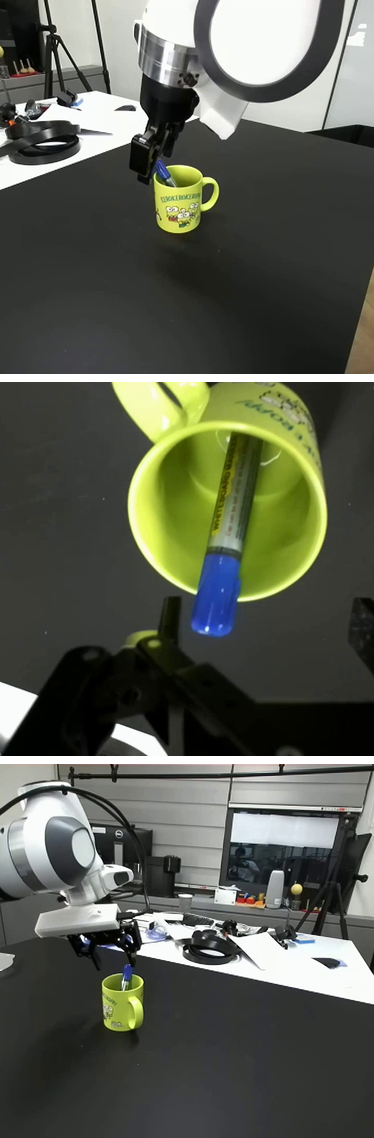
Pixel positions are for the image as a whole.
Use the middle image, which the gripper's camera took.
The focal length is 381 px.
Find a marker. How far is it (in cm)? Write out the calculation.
Pixel: (222, 538)
Opposite edges: (210, 532), (244, 539)
Apparent span = √((244 - 210)² + (539 - 532)²) = 35 px
Actual span ≈ 1.7 cm
Depth = focal length × actual span / apparent span = 381 × 1.7 / 35 = 18.5 cm
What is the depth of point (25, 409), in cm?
25.6
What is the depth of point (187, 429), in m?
0.15
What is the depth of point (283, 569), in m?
0.19
